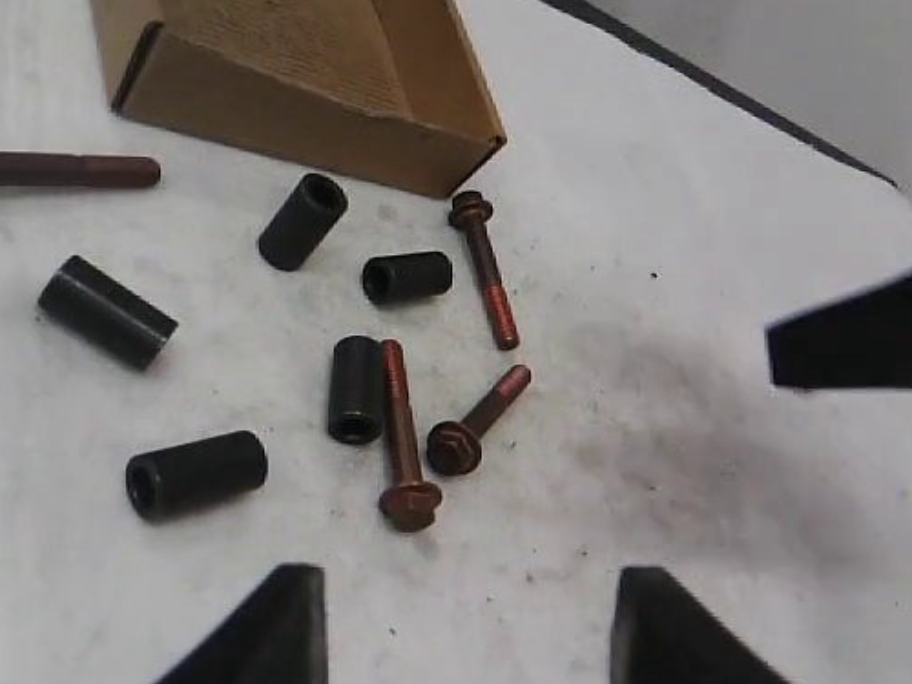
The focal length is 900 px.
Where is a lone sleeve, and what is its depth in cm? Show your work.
Position in the image: (197, 475)
Edges: (126, 493), (267, 460)
Size in the image = √((267 − 126)² + (493 − 460)²) = 145 px
Real size ≈ 3.8 cm
Depth = focal length × real size / size in the image = 900 × 3.8 / 145 = 23.6 cm
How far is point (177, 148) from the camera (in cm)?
31.8
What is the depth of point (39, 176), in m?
0.268
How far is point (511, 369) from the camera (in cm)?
35.9
